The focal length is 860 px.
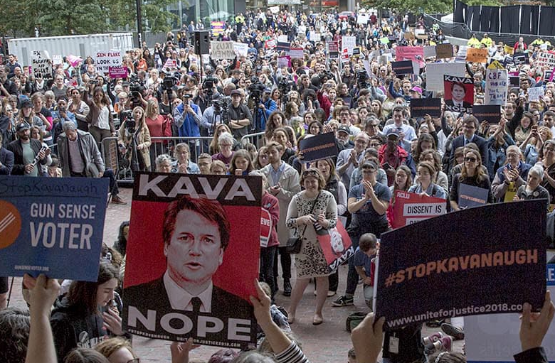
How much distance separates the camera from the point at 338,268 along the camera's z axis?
1084 cm

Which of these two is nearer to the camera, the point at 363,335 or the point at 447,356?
the point at 363,335

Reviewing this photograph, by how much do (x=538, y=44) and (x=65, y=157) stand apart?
22308mm

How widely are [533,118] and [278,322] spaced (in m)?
9.90

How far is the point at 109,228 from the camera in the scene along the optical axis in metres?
14.7

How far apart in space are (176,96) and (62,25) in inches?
965

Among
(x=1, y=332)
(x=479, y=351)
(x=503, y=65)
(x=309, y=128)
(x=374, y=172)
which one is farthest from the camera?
(x=503, y=65)

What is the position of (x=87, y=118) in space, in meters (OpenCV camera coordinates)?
(-3.79, -1.29, 18.09)

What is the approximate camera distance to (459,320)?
21.3 ft

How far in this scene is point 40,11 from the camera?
44140 millimetres

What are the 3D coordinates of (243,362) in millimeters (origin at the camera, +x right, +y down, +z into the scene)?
(-121, 679, 3283)

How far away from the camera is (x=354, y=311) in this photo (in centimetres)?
1005

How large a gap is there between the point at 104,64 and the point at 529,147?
1420cm

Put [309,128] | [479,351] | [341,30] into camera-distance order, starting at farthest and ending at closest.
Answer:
1. [341,30]
2. [309,128]
3. [479,351]

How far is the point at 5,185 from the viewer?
15.5 feet

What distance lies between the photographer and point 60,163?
47.3ft

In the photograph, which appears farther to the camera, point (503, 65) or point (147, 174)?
point (503, 65)

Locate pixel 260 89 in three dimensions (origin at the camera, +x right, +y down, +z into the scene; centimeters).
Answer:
(-42, -238, 2235)

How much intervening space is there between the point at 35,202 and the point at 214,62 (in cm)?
2744

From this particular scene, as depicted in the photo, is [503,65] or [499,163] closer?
[499,163]

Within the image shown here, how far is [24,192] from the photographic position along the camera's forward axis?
15.2ft

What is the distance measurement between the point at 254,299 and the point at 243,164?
5.94 meters

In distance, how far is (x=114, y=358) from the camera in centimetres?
465
